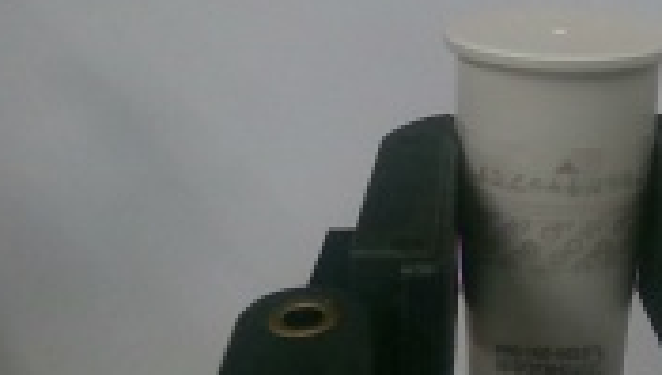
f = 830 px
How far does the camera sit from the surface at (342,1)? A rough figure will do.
approximately 34cm
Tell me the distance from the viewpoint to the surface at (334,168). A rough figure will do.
approximately 29cm
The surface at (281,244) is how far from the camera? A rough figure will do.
approximately 28cm
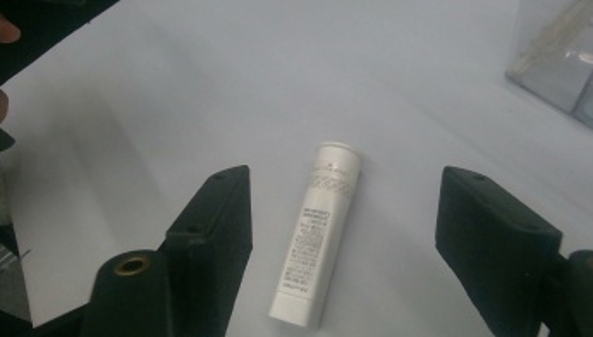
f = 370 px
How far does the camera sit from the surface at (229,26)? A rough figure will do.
approximately 31cm
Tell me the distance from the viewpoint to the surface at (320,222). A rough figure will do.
approximately 18cm
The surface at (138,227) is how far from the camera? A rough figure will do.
approximately 24cm
